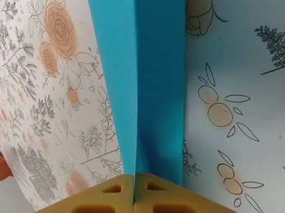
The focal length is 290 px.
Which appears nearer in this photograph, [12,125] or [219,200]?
[219,200]

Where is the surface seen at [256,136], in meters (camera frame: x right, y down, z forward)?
(0.045, 0.012, 0.115)

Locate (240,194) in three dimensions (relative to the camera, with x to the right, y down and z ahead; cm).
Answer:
(4.5, 4.1, 13.6)

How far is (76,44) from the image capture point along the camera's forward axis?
0.610 feet

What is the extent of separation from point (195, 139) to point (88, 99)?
0.095m

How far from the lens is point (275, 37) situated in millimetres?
92

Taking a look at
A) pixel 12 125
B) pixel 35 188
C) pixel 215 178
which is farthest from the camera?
pixel 35 188

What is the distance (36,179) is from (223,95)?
399 millimetres

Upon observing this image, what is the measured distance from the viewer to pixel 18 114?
0.368m

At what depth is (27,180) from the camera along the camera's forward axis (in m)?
0.504

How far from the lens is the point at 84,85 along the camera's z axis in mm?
201

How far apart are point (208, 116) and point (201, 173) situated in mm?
36

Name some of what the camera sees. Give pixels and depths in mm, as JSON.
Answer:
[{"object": "paper", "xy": [138, 20], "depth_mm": 119}]

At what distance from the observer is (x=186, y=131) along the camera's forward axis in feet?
0.473

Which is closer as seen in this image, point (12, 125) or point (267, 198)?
point (267, 198)

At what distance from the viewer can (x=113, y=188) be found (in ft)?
0.274

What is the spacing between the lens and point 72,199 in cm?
7.5

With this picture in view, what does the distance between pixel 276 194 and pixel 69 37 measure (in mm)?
149
